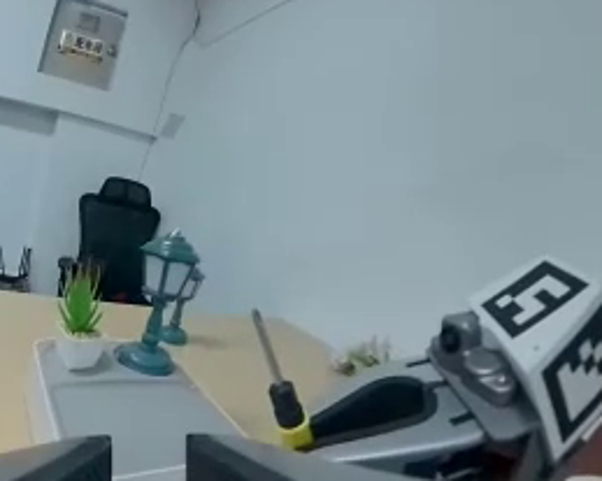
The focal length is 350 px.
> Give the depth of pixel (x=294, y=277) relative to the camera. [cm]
approx. 133.8cm
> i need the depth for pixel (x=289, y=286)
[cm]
approx. 134.1cm
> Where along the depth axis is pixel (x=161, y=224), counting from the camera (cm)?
approx. 209.3cm
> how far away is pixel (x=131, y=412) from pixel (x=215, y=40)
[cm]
approx. 220.5cm
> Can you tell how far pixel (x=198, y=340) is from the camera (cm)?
approx. 81.3cm
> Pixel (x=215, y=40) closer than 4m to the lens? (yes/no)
yes
